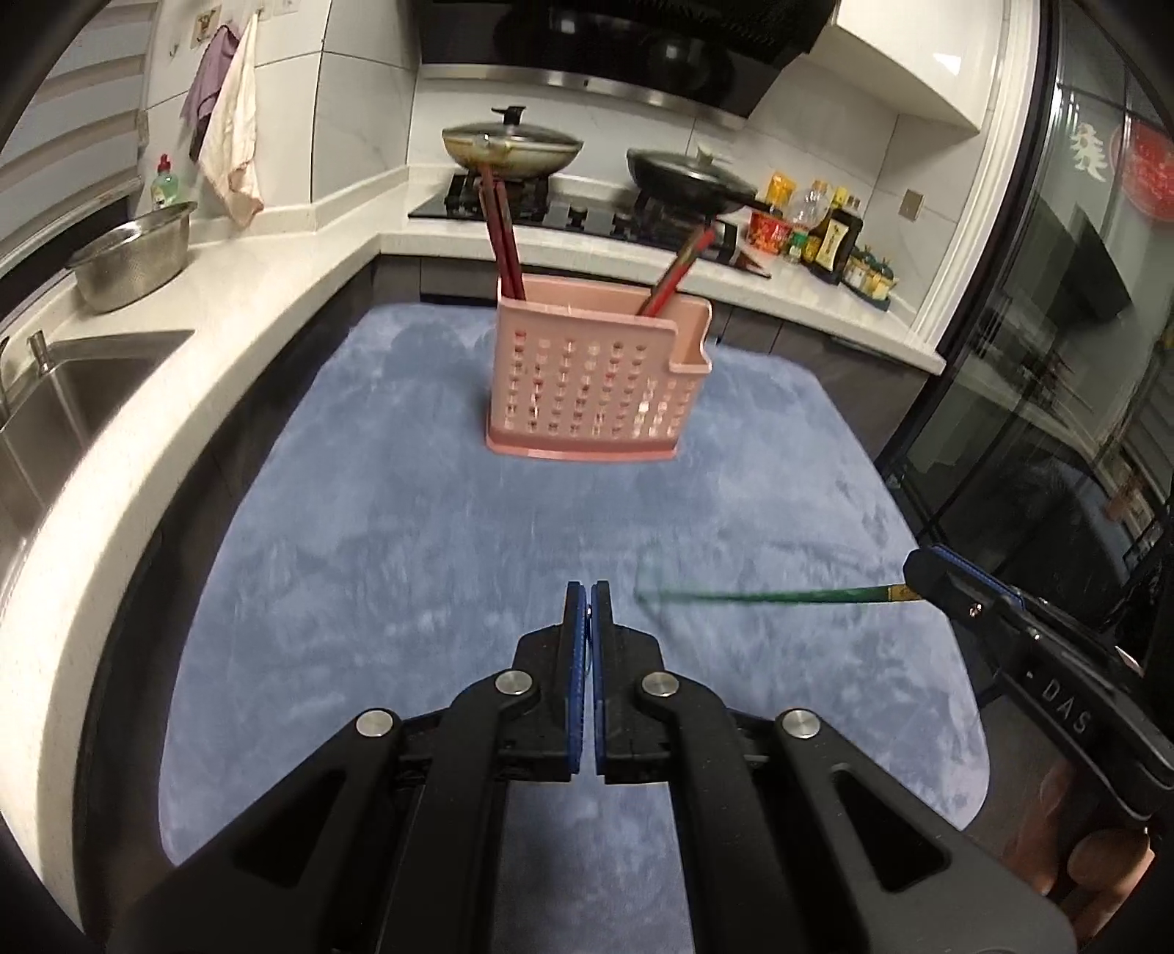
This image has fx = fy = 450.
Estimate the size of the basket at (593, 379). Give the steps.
Real size: about 16.3 cm
Opposite edges: (593, 461), (608, 282)
Size in the image = sqrt((608 - 593)^2 + (461 - 282)^2) = 180 px
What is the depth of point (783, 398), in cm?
58.6
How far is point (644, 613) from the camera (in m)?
0.320
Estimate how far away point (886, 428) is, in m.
1.049
